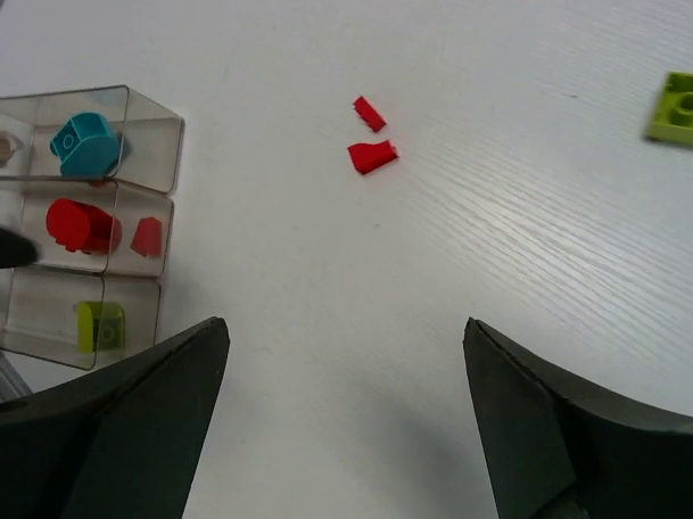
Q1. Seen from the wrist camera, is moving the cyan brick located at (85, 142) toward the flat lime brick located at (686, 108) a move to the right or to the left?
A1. Right.

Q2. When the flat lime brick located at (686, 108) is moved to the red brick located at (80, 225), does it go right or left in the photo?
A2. Left.

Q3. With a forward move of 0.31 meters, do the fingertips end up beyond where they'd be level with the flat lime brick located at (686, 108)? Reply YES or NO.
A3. YES.

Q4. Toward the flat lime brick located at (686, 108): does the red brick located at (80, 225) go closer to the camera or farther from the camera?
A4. Closer.

